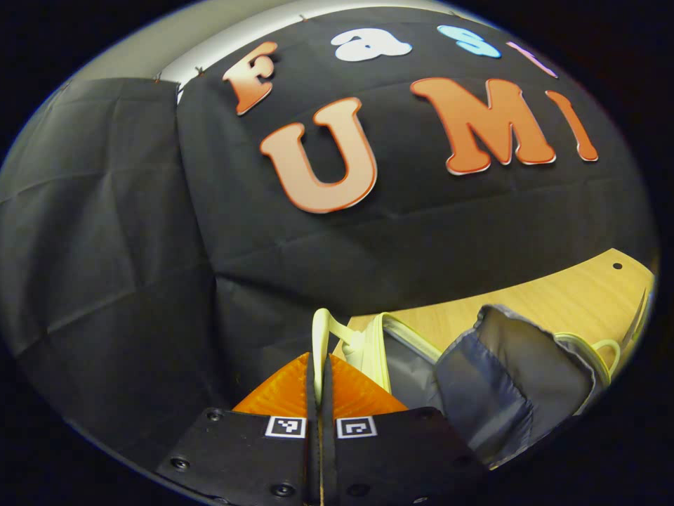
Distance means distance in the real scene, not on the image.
Measured point to point, the spot at pixel column 382, row 185 and the spot at pixel column 330, row 301 are 16.3 inches apart.
The vector from the spot at pixel column 420, row 198 to the spot at pixel column 179, row 377 has a length of 35.0 inches.
Measured from the camera, the spot at pixel column 210, row 263 is 27.4 inches away.
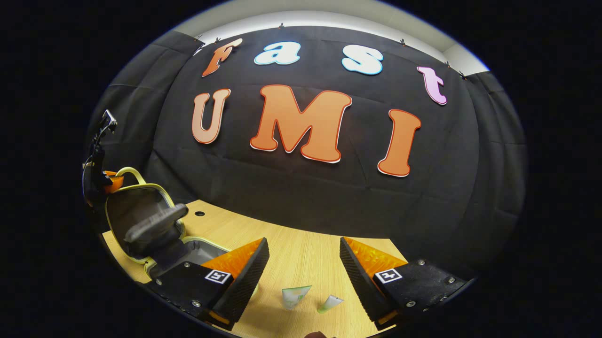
Measured point to point, the wooden table near column 301, row 249 and the spot at pixel column 300, row 238 are 3.1 inches apart.
The vector from the spot at pixel column 217, row 87 to the spot at pixel column 384, row 196 has a length of 38.3 inches.
Measured from the camera, the wooden table near column 301, row 249 is 20.4 inches away.
